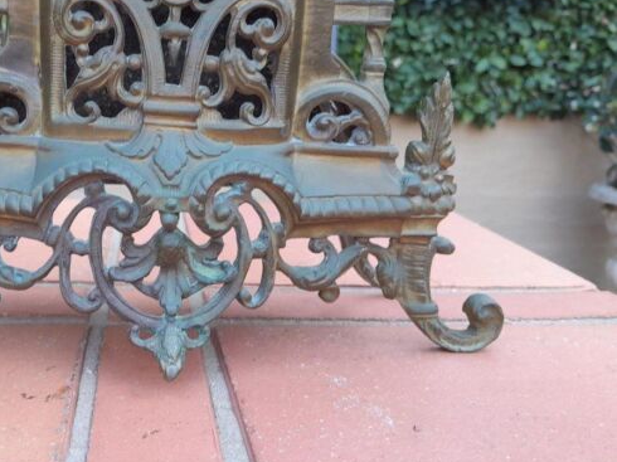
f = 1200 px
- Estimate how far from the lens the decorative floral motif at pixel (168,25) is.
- approximately 51.8 cm
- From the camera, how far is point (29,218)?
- approximately 51.3 cm
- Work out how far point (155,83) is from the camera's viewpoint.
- approximately 51.7 cm
